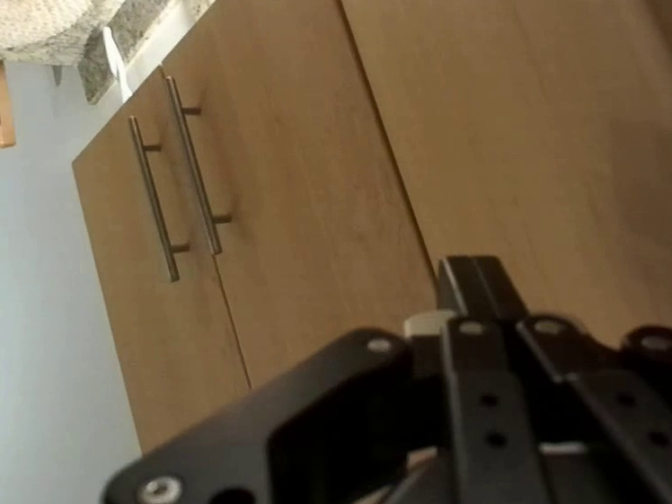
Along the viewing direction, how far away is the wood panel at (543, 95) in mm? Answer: The scene depth at the wood panel at (543, 95) is 420 mm.
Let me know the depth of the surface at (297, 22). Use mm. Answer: In this image, the depth of the surface at (297, 22) is roughly 591 mm.
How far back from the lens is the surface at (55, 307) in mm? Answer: By my estimate, the surface at (55, 307) is 1784 mm from the camera.
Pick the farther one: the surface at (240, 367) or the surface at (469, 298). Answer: In terms of distance to the camera, between the surface at (240, 367) and the surface at (469, 298) the larger belongs to the surface at (240, 367).
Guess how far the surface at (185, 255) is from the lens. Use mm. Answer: The scene depth at the surface at (185, 255) is 766 mm.
